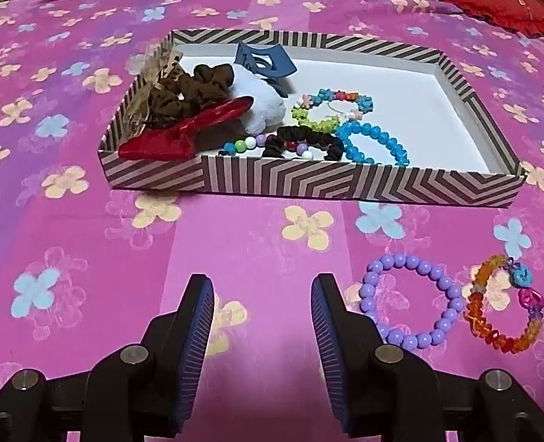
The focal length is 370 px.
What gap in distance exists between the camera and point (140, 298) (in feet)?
0.688

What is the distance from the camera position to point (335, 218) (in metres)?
0.256

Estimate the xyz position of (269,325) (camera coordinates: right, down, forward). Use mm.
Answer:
(-1, 60, 204)

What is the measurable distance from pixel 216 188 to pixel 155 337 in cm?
17.9

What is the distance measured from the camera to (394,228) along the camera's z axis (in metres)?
0.252

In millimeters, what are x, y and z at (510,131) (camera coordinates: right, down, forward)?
(267, -94, 342)

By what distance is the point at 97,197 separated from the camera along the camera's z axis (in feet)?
0.849

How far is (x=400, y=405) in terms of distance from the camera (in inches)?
2.52

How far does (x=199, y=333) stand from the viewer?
102mm

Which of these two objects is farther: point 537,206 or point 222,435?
point 537,206

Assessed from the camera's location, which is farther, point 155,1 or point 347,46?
point 155,1

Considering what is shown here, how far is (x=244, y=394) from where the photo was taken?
0.584ft

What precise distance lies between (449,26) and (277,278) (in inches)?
23.68

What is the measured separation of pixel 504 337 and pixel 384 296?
0.085 m

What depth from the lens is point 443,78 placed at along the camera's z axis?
0.376 metres

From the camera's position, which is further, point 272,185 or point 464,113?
point 464,113

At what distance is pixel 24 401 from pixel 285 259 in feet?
0.608

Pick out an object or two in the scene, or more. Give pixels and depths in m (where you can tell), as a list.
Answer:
- striped box lid tray (354,184): 0.250 m
- purple bead bracelet (411,300)
- blue bead bracelet (375,142)
